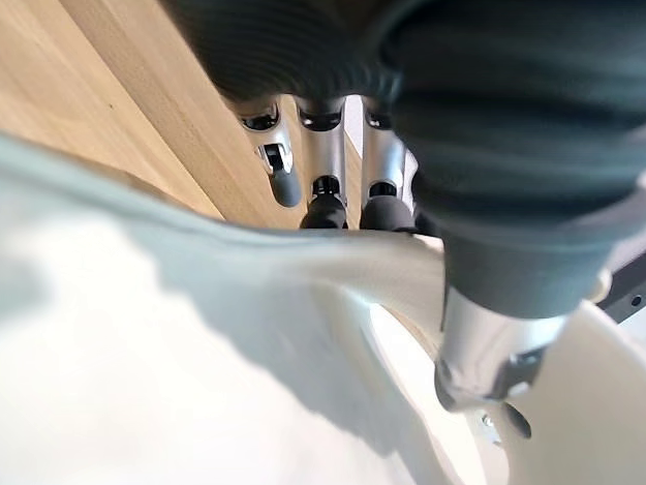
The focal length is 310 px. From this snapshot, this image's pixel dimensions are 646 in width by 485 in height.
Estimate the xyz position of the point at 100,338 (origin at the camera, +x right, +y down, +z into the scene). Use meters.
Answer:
(-0.052, 0.023, 0.075)

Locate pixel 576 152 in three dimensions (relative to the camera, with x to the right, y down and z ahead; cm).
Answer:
(3.0, -1.1, 3.6)

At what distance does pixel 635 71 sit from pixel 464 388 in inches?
2.49

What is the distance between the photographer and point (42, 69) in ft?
0.304

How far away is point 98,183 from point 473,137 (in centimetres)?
10.7

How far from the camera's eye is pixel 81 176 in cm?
9.7

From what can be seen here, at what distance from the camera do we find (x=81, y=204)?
8.8 centimetres

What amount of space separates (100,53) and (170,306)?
82 mm

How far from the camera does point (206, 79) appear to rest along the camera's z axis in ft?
0.404

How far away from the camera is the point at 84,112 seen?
10.0 centimetres

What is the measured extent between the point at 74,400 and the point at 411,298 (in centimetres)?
8.0

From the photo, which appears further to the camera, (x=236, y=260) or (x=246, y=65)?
(x=236, y=260)

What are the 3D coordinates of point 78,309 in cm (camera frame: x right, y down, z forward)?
(-5.9, 1.6, 7.7)

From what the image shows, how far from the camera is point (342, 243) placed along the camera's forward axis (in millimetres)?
89

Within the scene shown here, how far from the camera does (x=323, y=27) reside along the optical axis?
4.4 cm

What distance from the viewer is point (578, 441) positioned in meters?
0.058

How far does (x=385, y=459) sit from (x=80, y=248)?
0.376 ft

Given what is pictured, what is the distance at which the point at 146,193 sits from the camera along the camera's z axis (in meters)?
0.109

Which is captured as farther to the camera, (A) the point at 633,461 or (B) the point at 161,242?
(B) the point at 161,242

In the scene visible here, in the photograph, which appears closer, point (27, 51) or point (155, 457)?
point (155, 457)
